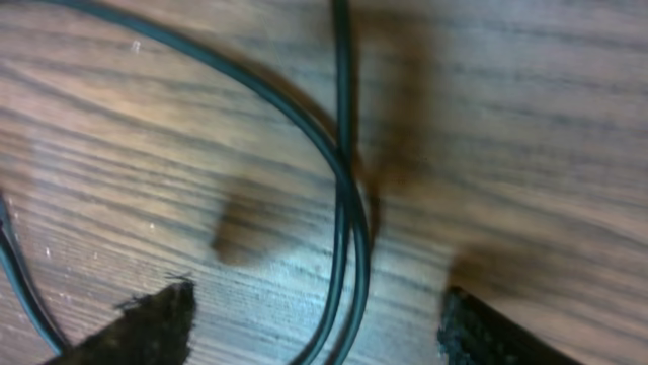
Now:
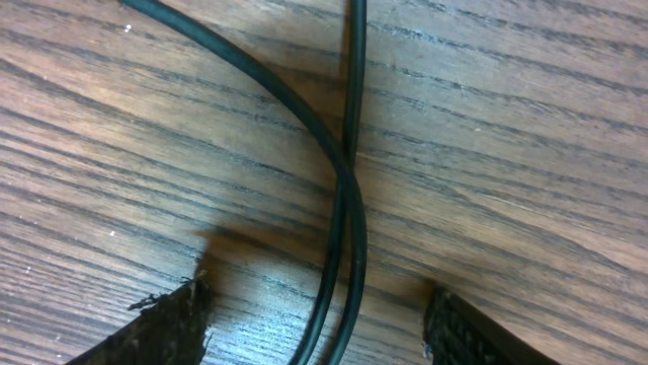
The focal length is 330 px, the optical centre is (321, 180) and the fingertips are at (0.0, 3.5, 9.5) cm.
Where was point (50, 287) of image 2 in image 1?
[113, 269]
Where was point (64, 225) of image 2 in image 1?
[115, 220]
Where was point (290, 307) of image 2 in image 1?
[308, 287]
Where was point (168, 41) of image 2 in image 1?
[171, 52]
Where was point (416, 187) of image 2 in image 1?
[421, 176]
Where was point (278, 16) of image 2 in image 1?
[267, 16]
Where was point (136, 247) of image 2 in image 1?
[173, 237]
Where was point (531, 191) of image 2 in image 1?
[550, 176]
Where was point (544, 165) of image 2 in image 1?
[565, 148]
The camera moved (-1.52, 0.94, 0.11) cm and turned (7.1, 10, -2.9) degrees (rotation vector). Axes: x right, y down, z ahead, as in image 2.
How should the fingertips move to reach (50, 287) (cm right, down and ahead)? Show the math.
Same point in image 1: (113, 269)
Lens distortion: small
With the camera's turn undone = (113, 269) rotated by (-7.1, -10, 2.9) degrees = (2, 317)
Shift in x = 2 - 50 = -48 px
Pixels from centre = 2 - 321 = -319 px
Depth = (focal length * move right - pixels from centre * move ahead) / shift = (330 * (-1.52) - (-319) * 0.11) / (-48) = (-501.6 - (-35.09)) / (-48) = -466.51 / (-48) = 9.7 cm
Right of the camera = (x - centre x) * depth / focal length = (50 - 321) * 9.7 / 330 = -8.0 cm
Down from the camera = (y - centre y) * depth / focal length = (287 - 180) * 9.7 / 330 = 3.1 cm
Offset = (right, down, depth) - fingertips = (-8.0, 3.1, 9.7) - (0.0, 3.5, 9.5) = (-8.0, -0.4, 0.2) cm
Is that point where the fingertips would close? no
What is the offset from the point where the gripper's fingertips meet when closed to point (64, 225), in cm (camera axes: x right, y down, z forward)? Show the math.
Same point in image 1: (115, 220)
Lens distortion: small
With the camera's turn undone = (115, 220) rotated by (-7.1, -10, 2.9) degrees = (14, 257)
Shift in x = 14 - 64 = -50 px
Pixels from centre = 14 - 321 = -307 px
Depth = (focal length * move right - pixels from centre * move ahead) / shift = (330 * (-1.52) - (-307) * 0.11) / (-50) = (-501.6 - (-33.77)) / (-50) = -467.83 / (-50) = 9.4 cm
Right of the camera = (x - centre x) * depth / focal length = (64 - 321) * 9.4 / 330 = -7.3 cm
Down from the camera = (y - centre y) * depth / focal length = (225 - 180) * 9.4 / 330 = 1.3 cm
Offset = (right, down, depth) - fingertips = (-7.3, 1.3, 9.4) - (0.0, 3.5, 9.5) = (-7.3, -2.2, -0.1) cm
Is that point where the fingertips would close? no
